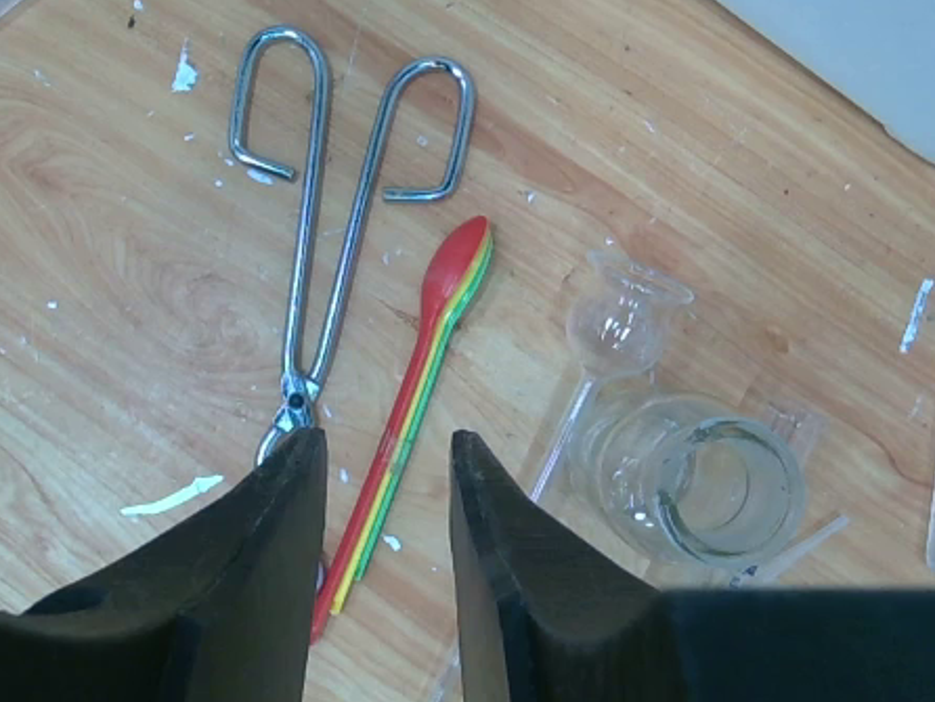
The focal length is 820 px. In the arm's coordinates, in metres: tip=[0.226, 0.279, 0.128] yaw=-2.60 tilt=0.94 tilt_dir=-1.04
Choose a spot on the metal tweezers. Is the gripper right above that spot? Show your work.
Metal tweezers: pixel (298, 386)
Where the gripper would land: (394, 430)
Offset right in the picture ≈ -0.029 m
Offset up in the picture ≈ 0.013 m
Picture right, in the arm's axes = (cos(yaw), sin(yaw)) = (cos(-2.60), sin(-2.60)) = (-0.857, -0.516)
Picture up, in the arm's axes = (-sin(yaw), cos(yaw)) = (0.516, -0.857)
Move = offset right * picture right + offset up * picture up = -0.029 * (-0.857, -0.516) + 0.013 * (0.516, -0.857) = (0.032, 0.004) m
New position = tip + move = (0.226, 0.279) + (0.032, 0.004) = (0.258, 0.283) m
Length of the move = sqrt(0.032^2 + 0.004^2) = 0.032 m
Lined up (within 0.02 m)? 0.032 >= 0.02, so no
